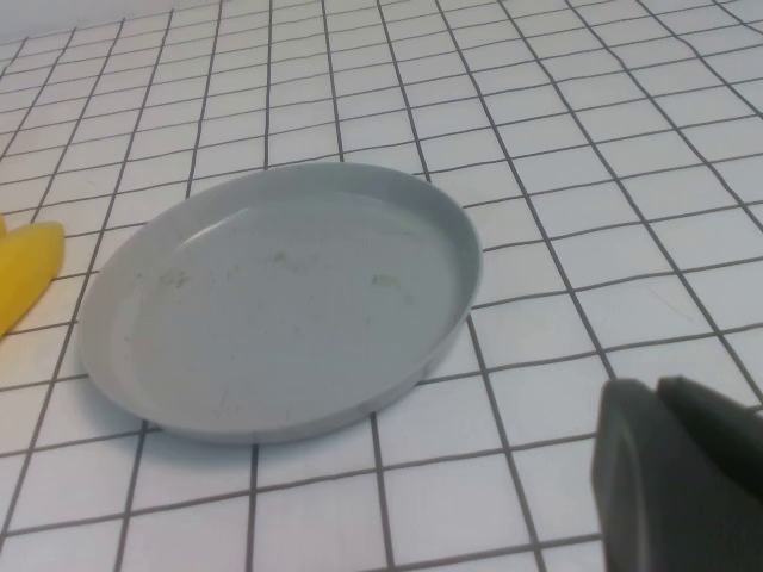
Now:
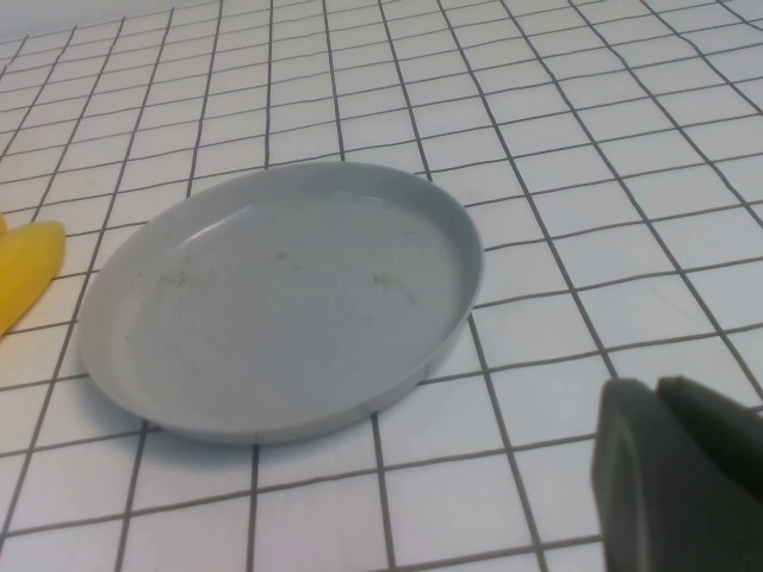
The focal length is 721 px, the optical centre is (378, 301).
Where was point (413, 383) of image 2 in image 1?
[411, 383]
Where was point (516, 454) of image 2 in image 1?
[515, 454]
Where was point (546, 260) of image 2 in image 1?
[544, 260]
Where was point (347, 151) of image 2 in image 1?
[346, 152]
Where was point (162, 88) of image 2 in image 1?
[162, 89]
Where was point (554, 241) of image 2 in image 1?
[553, 242]
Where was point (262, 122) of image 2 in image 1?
[262, 123]
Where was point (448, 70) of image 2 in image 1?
[447, 72]
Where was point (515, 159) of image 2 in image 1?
[513, 160]
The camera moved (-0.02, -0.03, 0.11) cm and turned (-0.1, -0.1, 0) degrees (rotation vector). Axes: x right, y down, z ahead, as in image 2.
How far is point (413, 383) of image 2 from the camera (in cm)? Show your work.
Match in image 1: (411, 383)
Lens distortion: small
Corrected for the turn = (411, 383) rotated by (0.1, 0.1, 0) degrees = (412, 382)
Shift in x = 412 - 413 = -1 px, too small to triangulate
Estimated depth: about 29.3 cm
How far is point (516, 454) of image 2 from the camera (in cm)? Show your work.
Match in image 1: (515, 454)
Lens distortion: small
Corrected for the turn = (515, 454) rotated by (0.1, 0.1, 0) degrees = (516, 453)
Shift in y = 453 - 454 = -1 px, too small to triangulate
Estimated depth: about 27.0 cm
